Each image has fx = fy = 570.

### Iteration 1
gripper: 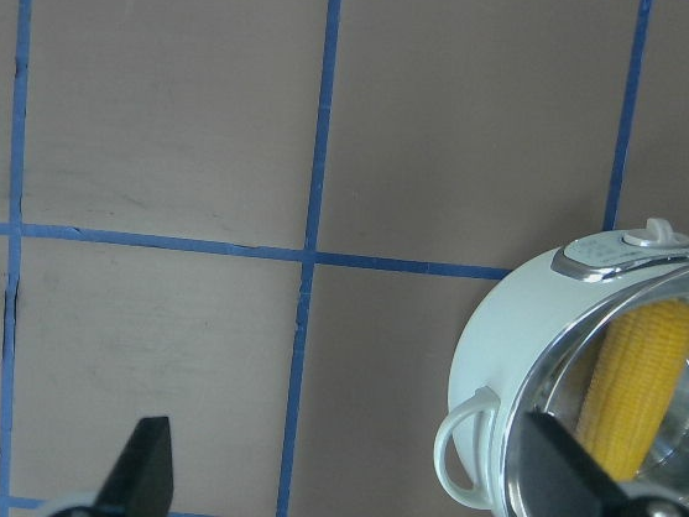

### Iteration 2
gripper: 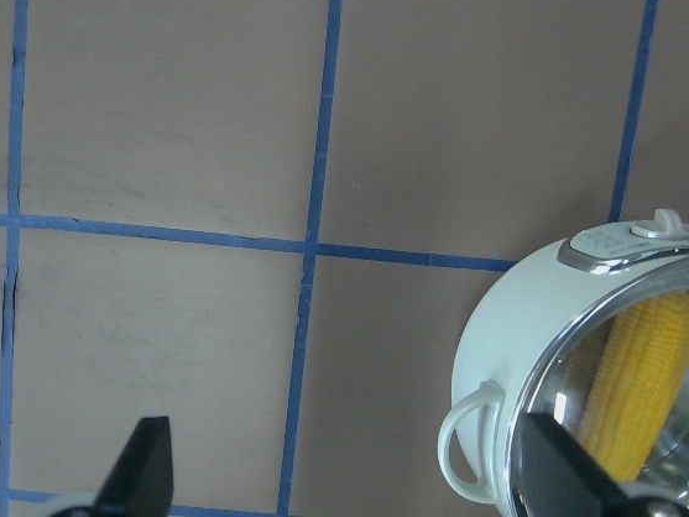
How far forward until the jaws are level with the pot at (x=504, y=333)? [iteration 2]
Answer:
22.4cm
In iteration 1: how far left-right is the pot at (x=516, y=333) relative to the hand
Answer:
13.3cm right
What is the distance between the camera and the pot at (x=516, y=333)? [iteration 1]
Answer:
38.0cm
